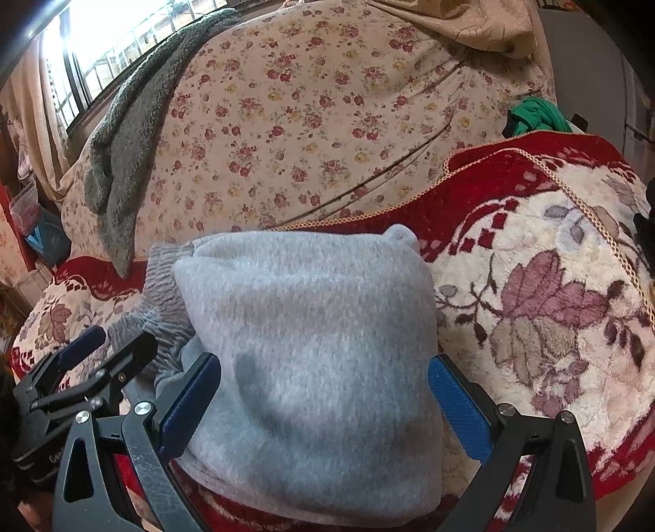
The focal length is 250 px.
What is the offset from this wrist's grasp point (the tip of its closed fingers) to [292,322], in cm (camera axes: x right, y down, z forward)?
(-1.9, -1.3, 1.3)

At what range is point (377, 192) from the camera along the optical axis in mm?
424

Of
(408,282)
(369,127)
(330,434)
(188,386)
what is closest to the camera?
(188,386)

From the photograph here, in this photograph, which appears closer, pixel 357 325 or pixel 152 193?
pixel 357 325

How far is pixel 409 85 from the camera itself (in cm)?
36.9

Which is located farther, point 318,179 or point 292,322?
point 318,179

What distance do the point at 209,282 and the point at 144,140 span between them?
559 millimetres

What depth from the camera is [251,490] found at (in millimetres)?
90

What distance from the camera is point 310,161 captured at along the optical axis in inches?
16.87

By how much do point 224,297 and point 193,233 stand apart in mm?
436

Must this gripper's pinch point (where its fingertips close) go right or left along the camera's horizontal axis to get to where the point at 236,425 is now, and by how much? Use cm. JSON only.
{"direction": "left", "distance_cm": 4.7}

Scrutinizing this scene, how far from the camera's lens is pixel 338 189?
0.430 m

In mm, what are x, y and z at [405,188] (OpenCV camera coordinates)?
(146, -168, 414)

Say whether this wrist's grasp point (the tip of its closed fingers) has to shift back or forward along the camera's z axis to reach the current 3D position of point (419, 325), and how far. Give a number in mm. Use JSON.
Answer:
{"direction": "forward", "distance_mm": 21}

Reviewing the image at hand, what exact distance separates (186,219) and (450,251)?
0.524m

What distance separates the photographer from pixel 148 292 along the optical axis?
0.183 metres

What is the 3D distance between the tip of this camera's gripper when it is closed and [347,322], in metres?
0.023

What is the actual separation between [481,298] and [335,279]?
21.3 centimetres

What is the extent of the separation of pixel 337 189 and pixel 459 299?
281 mm

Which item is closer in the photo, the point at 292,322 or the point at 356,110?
the point at 292,322

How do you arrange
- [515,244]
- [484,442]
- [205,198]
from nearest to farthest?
[484,442]
[515,244]
[205,198]

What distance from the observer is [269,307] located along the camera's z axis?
143mm

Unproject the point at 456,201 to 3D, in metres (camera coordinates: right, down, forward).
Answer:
(0.207, -0.126, 0.341)

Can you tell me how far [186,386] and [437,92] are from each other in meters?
0.572

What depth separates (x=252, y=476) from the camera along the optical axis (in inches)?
3.64

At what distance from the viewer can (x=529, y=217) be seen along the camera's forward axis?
222 millimetres

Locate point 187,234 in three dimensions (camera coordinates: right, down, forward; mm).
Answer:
(-306, -107, 500)
